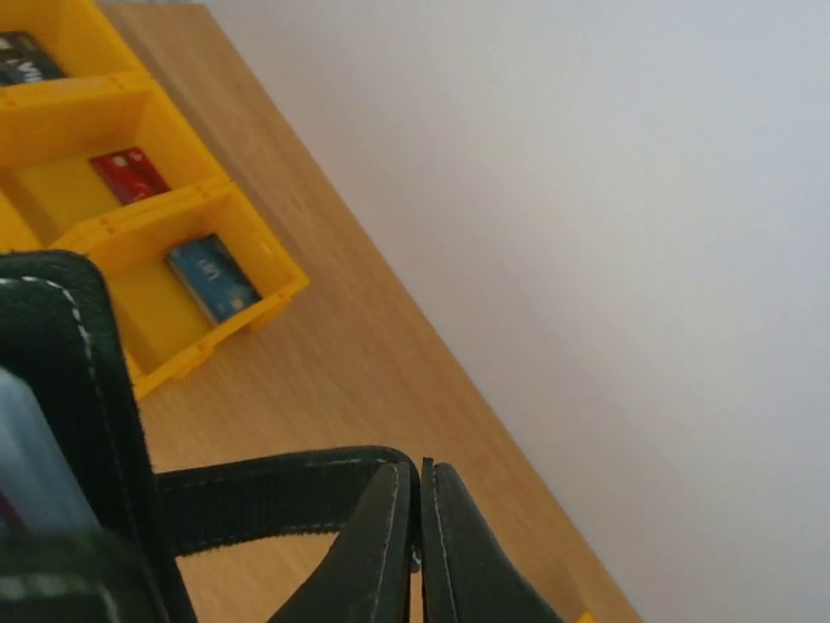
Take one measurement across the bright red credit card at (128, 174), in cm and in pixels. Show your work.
Physical size ≈ 4.9 cm
Endpoints: (110, 188), (148, 160)
Size in the image = √((148 - 110)² + (188 - 160)²) = 47 px
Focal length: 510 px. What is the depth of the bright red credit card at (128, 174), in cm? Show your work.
Depth = focal length × physical size / size in the image = 510 × 4.9 / 47 = 53.2 cm
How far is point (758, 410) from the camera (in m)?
0.468
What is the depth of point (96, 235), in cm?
38.0
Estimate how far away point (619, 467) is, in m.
0.584
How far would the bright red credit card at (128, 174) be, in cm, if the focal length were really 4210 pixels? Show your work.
Depth = focal length × physical size / size in the image = 4210 × 4.9 / 47 = 438.9 cm
